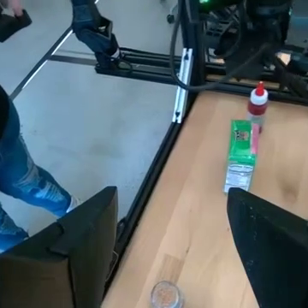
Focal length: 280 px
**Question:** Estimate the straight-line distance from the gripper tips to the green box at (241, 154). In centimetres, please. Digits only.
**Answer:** 30.0

